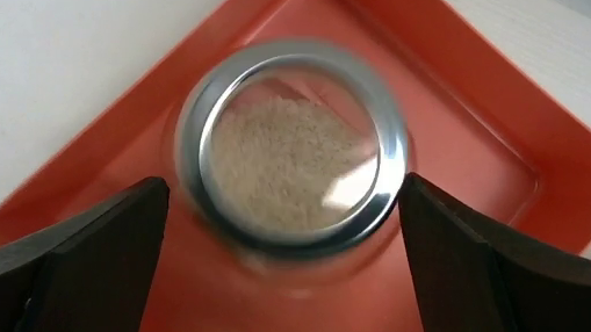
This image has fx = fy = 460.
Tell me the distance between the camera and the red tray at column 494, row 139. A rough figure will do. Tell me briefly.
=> Around 0.25 m.
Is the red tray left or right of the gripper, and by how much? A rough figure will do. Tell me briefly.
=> Maybe 0.11 m to the right.
